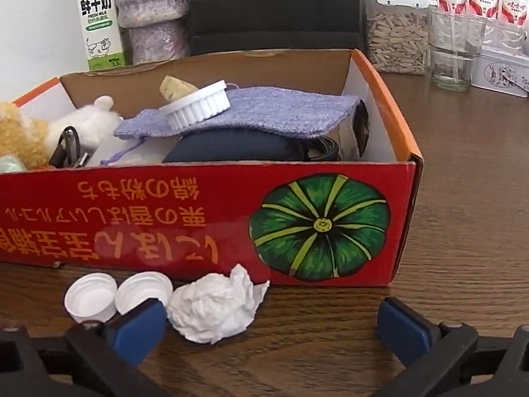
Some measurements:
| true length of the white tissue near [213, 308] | 1.9 in. |
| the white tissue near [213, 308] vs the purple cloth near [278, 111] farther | The purple cloth. |
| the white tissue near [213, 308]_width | 1.1 in. |
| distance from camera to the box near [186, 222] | 6.2 in. |
